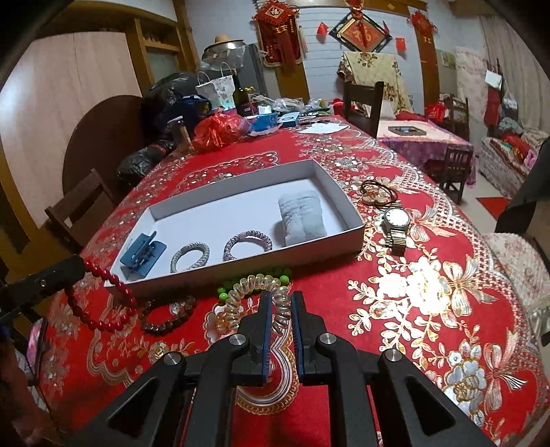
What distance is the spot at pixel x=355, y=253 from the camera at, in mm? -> 221 millimetres.
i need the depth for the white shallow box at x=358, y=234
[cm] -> 20.5 centimetres.
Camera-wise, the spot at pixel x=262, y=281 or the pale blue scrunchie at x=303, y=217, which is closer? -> The spot at pixel x=262, y=281.
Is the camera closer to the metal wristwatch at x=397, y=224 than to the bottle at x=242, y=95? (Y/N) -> Y.
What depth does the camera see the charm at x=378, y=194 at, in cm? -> 29.1 centimetres.
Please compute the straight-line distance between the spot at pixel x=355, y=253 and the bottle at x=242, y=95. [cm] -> 99.4 centimetres.
